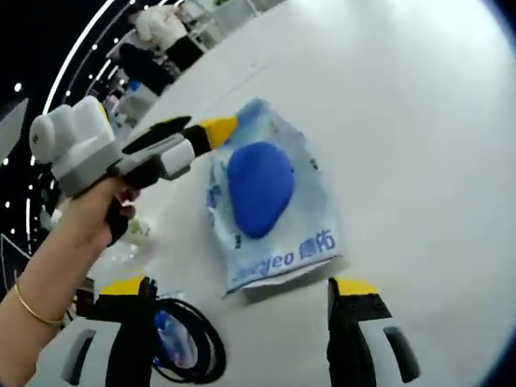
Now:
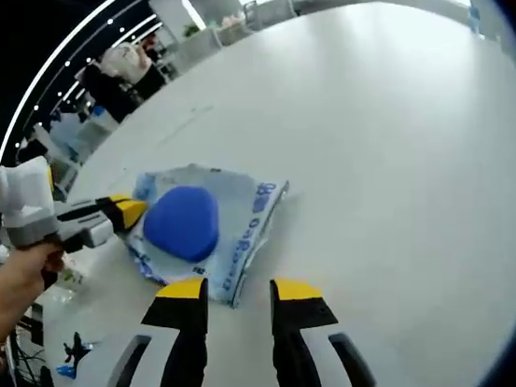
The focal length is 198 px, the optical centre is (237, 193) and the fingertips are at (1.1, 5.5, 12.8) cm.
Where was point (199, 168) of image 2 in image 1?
[272, 113]
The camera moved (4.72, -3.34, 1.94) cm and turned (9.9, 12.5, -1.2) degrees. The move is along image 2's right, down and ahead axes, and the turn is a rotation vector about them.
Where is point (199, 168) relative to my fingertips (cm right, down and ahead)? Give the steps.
Match in image 1: (272, 113)
Lens distortion: too large to triangulate
Depth by eye ≈ 20.5 cm
Right of the camera = (x - centre x) * depth / focal length = (199 - 237) * 20.5 / 198 = -3.9 cm
Down from the camera = (y - centre y) * depth / focal length = (168 - 193) * 20.5 / 198 = -2.6 cm
From the fingertips = (right, down, depth) - fingertips = (-3.9, -2.6, 20.5) - (1.1, 5.5, 12.8) = (-5.0, -8.1, 7.7) cm
Would the fingertips close on that exact spot? no
